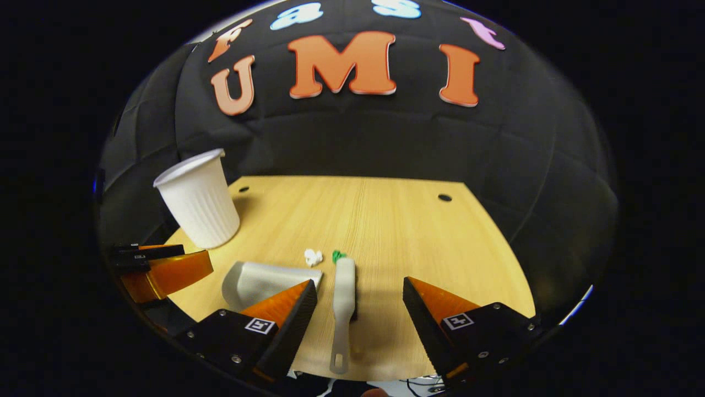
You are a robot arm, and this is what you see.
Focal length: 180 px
Which is at a greater distance from the camera, the spot at column 242, row 110 or the spot at column 245, row 184?
spot at column 245, row 184
Please tell me the depth of the spot at column 481, row 188 as seen from the camera. Give it in centimeters. Leave out the unit.
63.2
depth from camera for the spot at column 260, row 159
Give it in centimeters. Leave out the unit.
66.7
Tell me how far into the scene the spot at column 248, row 215 sits, measured from the camera. Give it in centimeters. Leave out the unit.
50.6
Please report the distance between the lens and the spot at column 353, row 202. Give it in centimeters. Leave out the unit.
55.9
how about the spot at column 238, row 239, is it farther than 20 cm from the camera
Yes.
how far is it the spot at column 481, row 188 to the spot at column 260, row 159
Give it in centimeters. Leave out the unit.
97.7
